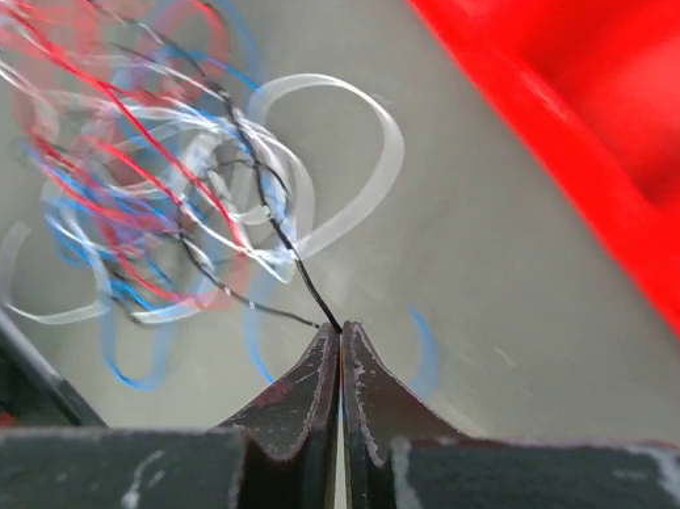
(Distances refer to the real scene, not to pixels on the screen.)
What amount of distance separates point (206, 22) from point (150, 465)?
42.2 cm

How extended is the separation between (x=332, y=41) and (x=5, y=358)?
0.350 metres

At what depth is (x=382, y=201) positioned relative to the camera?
308mm

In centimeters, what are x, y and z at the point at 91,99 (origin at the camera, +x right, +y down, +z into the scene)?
(-20.9, -13.1, 43.8)

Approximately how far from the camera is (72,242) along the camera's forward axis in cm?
41.4

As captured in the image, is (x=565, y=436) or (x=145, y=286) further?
(x=145, y=286)

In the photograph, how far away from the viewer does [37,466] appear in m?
0.032

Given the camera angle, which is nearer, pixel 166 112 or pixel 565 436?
pixel 565 436

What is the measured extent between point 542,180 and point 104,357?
1.052 ft

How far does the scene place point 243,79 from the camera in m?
0.371

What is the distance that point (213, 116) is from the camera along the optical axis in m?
0.377

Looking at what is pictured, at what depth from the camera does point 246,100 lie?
36.6 cm

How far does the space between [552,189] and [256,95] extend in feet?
0.688

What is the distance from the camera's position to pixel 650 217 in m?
0.199

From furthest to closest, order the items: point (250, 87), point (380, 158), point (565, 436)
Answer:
point (250, 87) → point (380, 158) → point (565, 436)

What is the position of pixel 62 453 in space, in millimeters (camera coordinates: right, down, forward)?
(-18, 13, 33)

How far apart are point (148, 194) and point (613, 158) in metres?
0.310

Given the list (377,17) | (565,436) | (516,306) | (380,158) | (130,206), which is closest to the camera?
(565,436)

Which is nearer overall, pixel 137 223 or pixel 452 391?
pixel 452 391

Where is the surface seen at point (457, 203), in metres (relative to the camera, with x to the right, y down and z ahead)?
(0.066, -0.028, 0.288)

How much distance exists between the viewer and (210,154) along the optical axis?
0.371 metres

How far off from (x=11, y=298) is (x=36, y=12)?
276 millimetres

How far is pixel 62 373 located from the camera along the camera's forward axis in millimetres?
393
